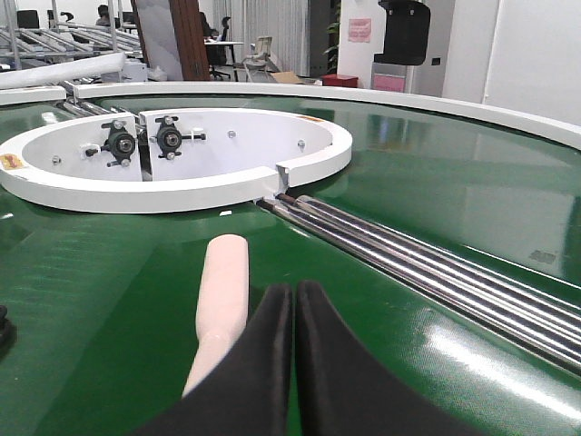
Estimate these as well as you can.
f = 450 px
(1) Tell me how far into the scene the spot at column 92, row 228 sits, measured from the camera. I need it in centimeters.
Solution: 56.4
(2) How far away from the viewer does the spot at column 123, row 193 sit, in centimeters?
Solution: 58.8
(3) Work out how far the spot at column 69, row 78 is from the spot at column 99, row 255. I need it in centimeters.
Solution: 156.0
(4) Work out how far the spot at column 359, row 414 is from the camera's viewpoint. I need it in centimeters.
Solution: 6.2
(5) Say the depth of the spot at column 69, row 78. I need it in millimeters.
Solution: 1802
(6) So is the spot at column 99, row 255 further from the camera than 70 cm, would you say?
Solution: No.
